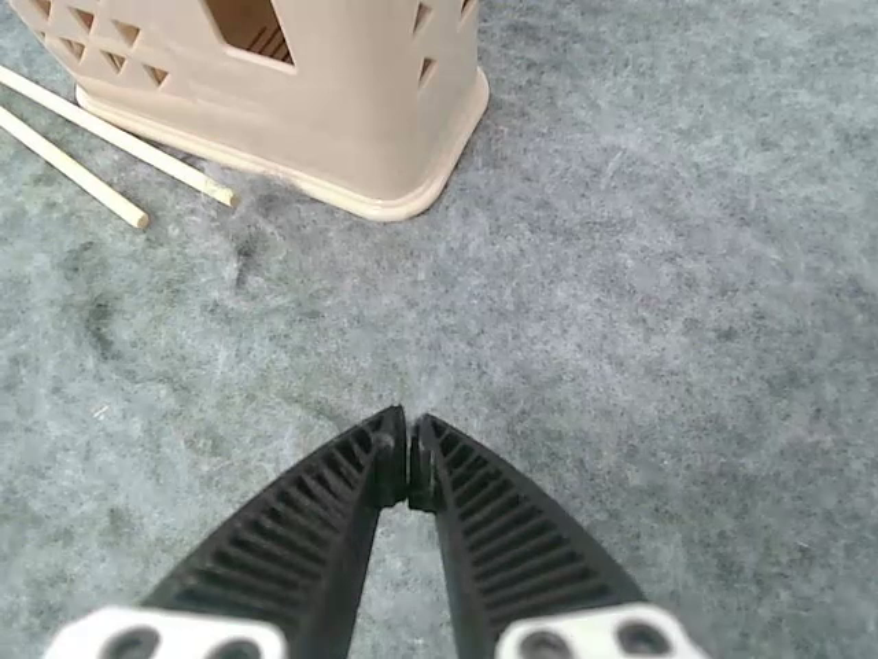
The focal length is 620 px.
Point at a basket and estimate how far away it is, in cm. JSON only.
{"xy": [342, 96], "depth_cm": 15.9}
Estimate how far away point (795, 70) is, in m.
0.22
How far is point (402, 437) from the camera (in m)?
0.13
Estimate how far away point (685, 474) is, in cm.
16.4
